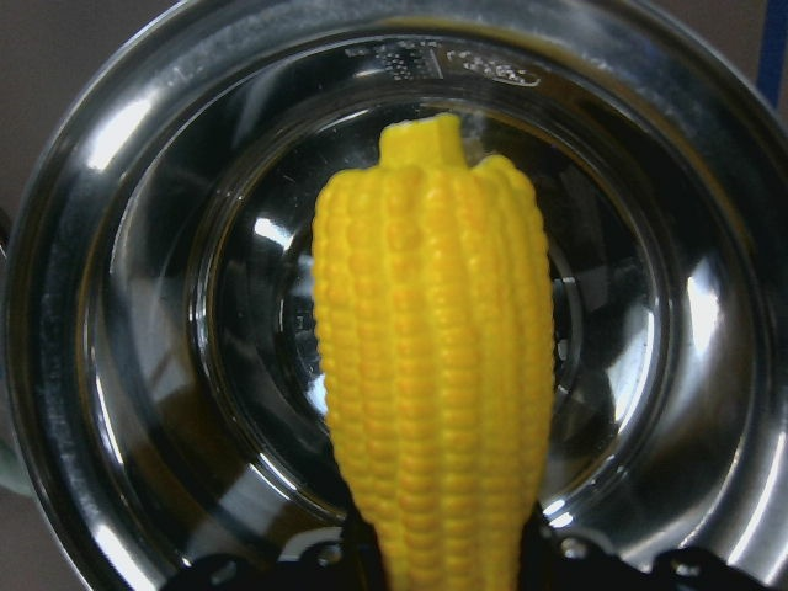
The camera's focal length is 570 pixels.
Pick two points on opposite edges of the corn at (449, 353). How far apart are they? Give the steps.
Physical size ≈ 5.5 cm
Edge pixels: (322, 359), (552, 349)
Apparent size = sqrt((552 - 322)^2 + (359 - 349)^2) = 230 px
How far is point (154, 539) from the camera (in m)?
0.19
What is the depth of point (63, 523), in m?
0.18
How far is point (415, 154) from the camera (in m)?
0.13
